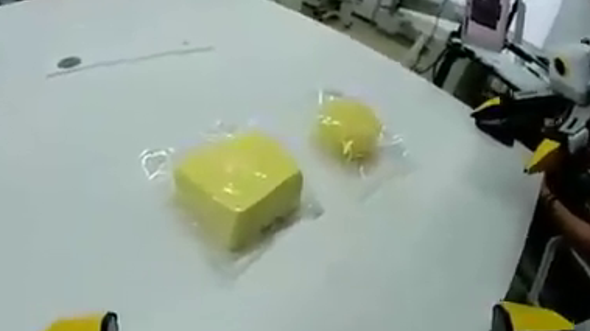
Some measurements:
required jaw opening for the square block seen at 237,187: 10.3 cm
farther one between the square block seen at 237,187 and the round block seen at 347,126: the round block
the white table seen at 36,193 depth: 21.6 cm
